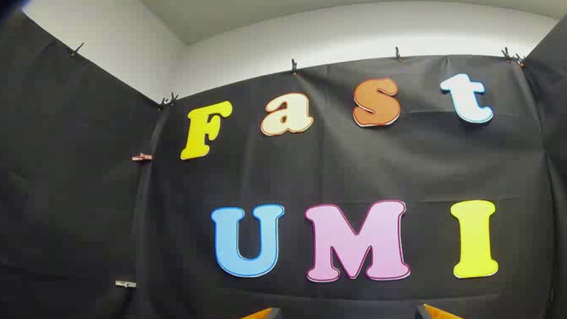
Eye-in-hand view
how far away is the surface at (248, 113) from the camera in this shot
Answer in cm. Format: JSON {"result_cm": 131.5}
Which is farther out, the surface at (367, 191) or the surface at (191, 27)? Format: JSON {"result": "surface at (191, 27)"}
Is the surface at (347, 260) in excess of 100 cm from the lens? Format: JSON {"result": false}
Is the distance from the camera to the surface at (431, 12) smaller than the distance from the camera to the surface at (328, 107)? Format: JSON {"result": false}
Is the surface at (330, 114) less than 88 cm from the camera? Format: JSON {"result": false}
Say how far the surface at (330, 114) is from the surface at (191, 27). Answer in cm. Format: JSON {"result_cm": 214.4}
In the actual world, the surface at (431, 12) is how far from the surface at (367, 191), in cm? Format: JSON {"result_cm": 175.3}
